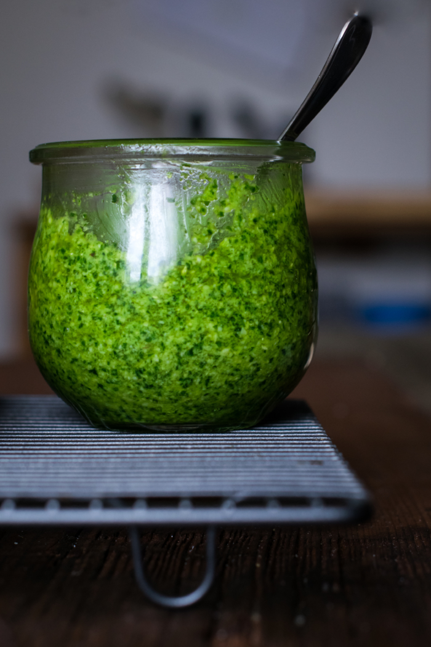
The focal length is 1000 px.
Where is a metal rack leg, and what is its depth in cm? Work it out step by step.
Pixel: (167, 598)
Opposite edges: (134, 569), (213, 578)
Span in pixels = √((213 − 134)² + (578 − 569)²) = 80 px
Actual span ≈ 2.0 cm
Distance from the camera = focal length × actual span ÷ span in pixels = 1000 × 2.0 ÷ 80 = 25.0 cm
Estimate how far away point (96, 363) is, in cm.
29.8
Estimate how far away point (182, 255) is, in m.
0.29
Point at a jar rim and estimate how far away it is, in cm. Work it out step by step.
Pixel: (171, 150)
Opposite edges: (29, 151), (311, 150)
Span in pixels = √((311 − 29)² + (151 − 150)²) = 282 px
Actual span ≈ 8.2 cm
Distance from the camera = focal length × actual span ÷ span in pixels = 1000 × 8.2 ÷ 282 = 29.1 cm
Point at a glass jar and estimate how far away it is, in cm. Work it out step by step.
Pixel: (173, 281)
Opposite edges: (165, 142), (178, 429)
Span in pixels = √((178 − 165)² + (429 − 142)²) = 287 px
Actual span ≈ 8.5 cm
Distance from the camera = focal length × actual span ÷ span in pixels = 1000 × 8.5 ÷ 287 = 29.6 cm
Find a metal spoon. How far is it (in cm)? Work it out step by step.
Pixel: (331, 73)
Opposite edges: (287, 140), (367, 18)
Span in pixels = √((367 − 287)² + (140 − 18)²) = 146 px
Actual span ≈ 4.4 cm
Distance from the camera = focal length × actual span ÷ span in pixels = 1000 × 4.4 ÷ 146 = 30.1 cm
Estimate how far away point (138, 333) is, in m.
0.29
